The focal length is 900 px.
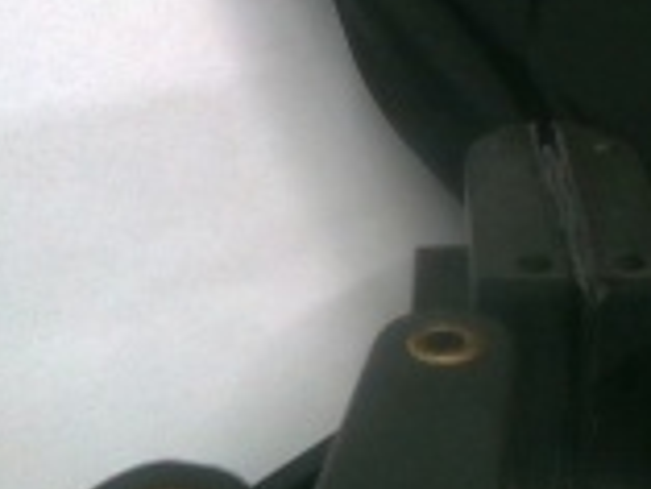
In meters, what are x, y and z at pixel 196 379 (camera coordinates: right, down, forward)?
(-0.016, 0.017, 0.123)

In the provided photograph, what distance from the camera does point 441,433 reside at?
0.208ft

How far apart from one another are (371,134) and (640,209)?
0.050m

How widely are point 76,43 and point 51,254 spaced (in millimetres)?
29

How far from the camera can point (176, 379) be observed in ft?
0.401

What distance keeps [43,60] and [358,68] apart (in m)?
0.042

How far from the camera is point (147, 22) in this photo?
128 millimetres

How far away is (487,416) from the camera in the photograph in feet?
0.211

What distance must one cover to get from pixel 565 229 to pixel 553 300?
10 millimetres

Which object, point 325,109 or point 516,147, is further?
point 325,109

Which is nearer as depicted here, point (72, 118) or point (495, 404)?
point (495, 404)

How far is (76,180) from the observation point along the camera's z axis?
4.83 inches

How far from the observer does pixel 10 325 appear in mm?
118

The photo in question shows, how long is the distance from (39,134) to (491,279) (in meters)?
0.070

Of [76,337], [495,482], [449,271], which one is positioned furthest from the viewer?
[76,337]

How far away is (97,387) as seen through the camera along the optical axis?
12.0 centimetres

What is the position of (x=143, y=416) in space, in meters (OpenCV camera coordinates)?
(-0.022, 0.021, 0.121)

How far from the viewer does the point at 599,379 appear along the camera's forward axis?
0.077 meters

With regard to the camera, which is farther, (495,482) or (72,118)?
(72,118)

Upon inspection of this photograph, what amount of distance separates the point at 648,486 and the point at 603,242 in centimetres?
2.2

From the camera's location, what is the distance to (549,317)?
79 mm

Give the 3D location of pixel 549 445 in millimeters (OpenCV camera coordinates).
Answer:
(21, 18, 83)

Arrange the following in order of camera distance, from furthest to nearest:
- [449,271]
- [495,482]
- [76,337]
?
[76,337] → [449,271] → [495,482]
